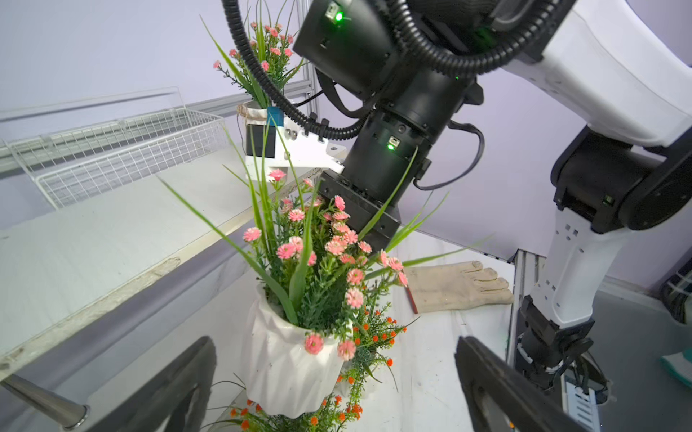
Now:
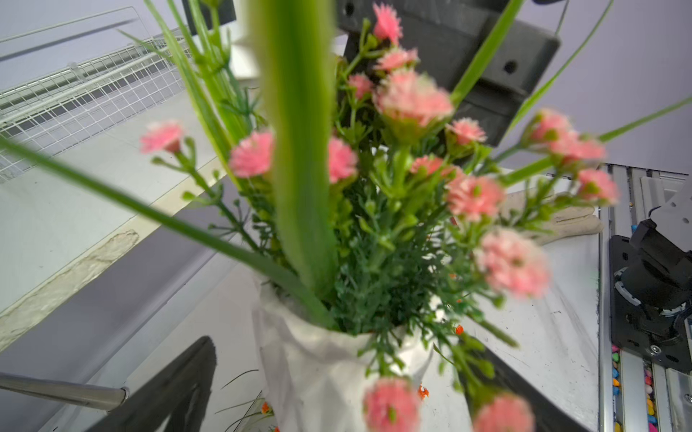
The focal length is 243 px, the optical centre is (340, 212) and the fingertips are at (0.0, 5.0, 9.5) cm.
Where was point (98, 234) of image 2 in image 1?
[157, 257]
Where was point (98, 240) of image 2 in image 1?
[158, 261]
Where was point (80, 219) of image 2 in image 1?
[139, 243]
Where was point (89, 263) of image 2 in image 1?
[150, 275]
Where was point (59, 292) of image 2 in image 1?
[129, 291]
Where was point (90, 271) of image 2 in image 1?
[149, 280]
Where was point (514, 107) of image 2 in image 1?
[386, 240]
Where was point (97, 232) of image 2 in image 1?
[154, 254]
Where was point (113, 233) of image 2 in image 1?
[168, 257]
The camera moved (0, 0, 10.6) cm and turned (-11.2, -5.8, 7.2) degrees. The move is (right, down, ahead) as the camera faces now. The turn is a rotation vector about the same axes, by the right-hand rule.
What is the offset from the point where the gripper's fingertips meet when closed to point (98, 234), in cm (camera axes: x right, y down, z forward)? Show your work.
Same point in image 1: (157, 257)
Lens distortion: small
Without the rotation = (157, 257) rotated by (11.2, 5.8, -7.2) degrees = (200, 227)
Disparity in x = 200 - 98 = 102 px
Pixels from centre = 200 - 340 = -140 px
Depth = (focal length * move right - pixels from centre * move ahead) / disparity = (243 * 0 - (-140) * 10.6) / 102 = (0 - (-1484)) / 102 = 1484 / 102 = 14.5 cm
Right of the camera = (x - centre x) * depth / focal length = (98 - 340) * 14.5 / 243 = -14.4 cm
Down from the camera = (y - centre y) * depth / focal length = (234 - 212) * 14.5 / 243 = 1.3 cm
From the fingertips = (right, down, depth) - fingertips = (-14.4, 1.3, 14.5) - (0.0, 5.0, 9.5) = (-14.4, -3.7, 5.0) cm
Between the fingers? no
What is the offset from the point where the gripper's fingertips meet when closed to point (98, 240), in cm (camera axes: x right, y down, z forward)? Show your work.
Same point in image 1: (158, 261)
Lens distortion: small
Without the rotation = (158, 261) rotated by (11.2, 5.8, -7.2) degrees = (202, 230)
Disparity in x = 202 - 98 = 104 px
Pixels from centre = 202 - 340 = -138 px
Depth = (focal length * move right - pixels from centre * move ahead) / disparity = (243 * 0 - (-138) * 10.6) / 104 = (0 - (-1462.8)) / 104 = 1462.8 / 104 = 14.1 cm
Right of the camera = (x - centre x) * depth / focal length = (98 - 340) * 14.1 / 243 = -14.0 cm
Down from the camera = (y - centre y) * depth / focal length = (240 - 212) * 14.1 / 243 = 1.6 cm
From the fingertips = (right, down, depth) - fingertips = (-14.0, 1.6, 14.1) - (0.0, 5.0, 9.5) = (-14.0, -3.4, 4.6) cm
Between the fingers? no
